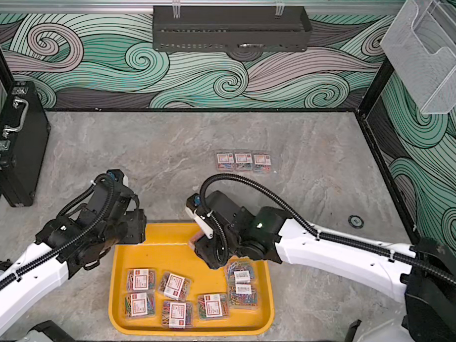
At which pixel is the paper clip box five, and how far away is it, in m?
(176, 286), 0.827 m
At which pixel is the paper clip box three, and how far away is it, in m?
(243, 161), 1.071 m
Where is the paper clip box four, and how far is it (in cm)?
(138, 280), 84.1 cm
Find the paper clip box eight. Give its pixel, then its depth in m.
(211, 305), 0.806 m
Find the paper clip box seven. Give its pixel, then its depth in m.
(175, 315), 0.789 m
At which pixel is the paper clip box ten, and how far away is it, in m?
(241, 296), 0.822 m
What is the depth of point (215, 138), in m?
1.161
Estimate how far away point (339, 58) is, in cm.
113.0
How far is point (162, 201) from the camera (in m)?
1.022
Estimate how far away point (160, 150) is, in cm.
113.2
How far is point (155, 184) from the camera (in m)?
1.047
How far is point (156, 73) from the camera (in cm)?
117.4
